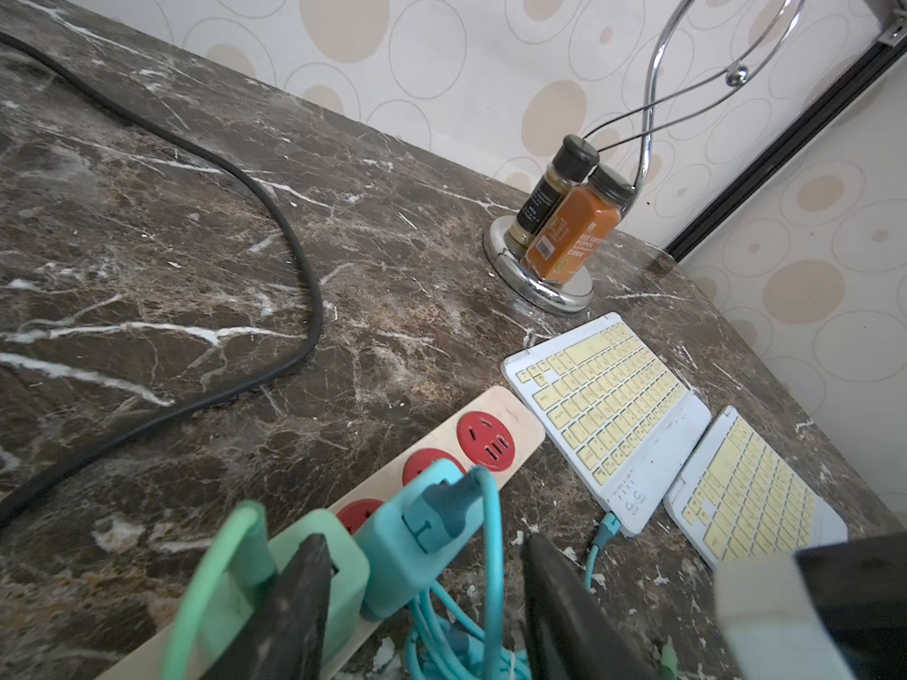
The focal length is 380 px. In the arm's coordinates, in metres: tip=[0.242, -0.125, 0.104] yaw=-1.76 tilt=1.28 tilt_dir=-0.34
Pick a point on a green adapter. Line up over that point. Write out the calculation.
Green adapter: pixel (347, 565)
Where the gripper would land: (371, 592)
Error right in the image ≈ -0.013 m
Error up in the image ≈ 0.003 m
Image right, in the arm's axes = (cos(yaw), sin(yaw)) = (cos(-1.76), sin(-1.76)) = (-0.188, -0.982)
Image up, in the arm's axes = (-sin(yaw), cos(yaw)) = (0.982, -0.188)
Move = error right * image right + error up * image up = -0.013 * (-0.188, -0.982) + 0.003 * (0.982, -0.188) = (0.005, 0.012) m
Goal = tip + move = (0.242, -0.125) + (0.005, 0.012) = (0.247, -0.113) m
Distance to move = sqrt(0.005^2 + 0.012^2) = 0.013 m
Lined up already (within 0.02 m)? 0.013 < 0.02, so yes
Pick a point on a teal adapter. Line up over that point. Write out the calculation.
Teal adapter: pixel (412, 530)
Where the gripper would land: (371, 592)
Error right in the image ≈ 0.008 m
Error up in the image ≈ 0.014 m
Image right, in the arm's axes = (cos(yaw), sin(yaw)) = (cos(-1.76), sin(-1.76)) = (-0.188, -0.982)
Image up, in the arm's axes = (-sin(yaw), cos(yaw)) = (0.982, -0.188)
Move = error right * image right + error up * image up = 0.008 * (-0.188, -0.982) + 0.014 * (0.982, -0.188) = (0.012, -0.010) m
Goal = tip + move = (0.242, -0.125) + (0.012, -0.010) = (0.254, -0.135) m
Distance to move = sqrt(0.012^2 + (-0.010)^2) = 0.016 m
Lined up already (within 0.02 m)? 0.016 < 0.02, so yes
